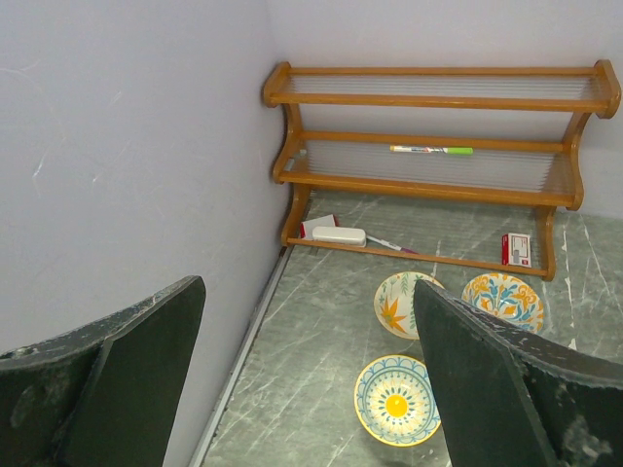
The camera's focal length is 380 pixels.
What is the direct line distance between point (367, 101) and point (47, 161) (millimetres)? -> 434 millimetres
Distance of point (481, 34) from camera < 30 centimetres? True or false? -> false
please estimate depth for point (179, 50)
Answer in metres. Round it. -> 0.43 metres
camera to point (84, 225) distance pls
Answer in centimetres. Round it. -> 34 centimetres
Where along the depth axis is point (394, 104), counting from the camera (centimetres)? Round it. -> 57 centimetres
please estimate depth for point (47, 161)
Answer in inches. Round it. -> 12 inches
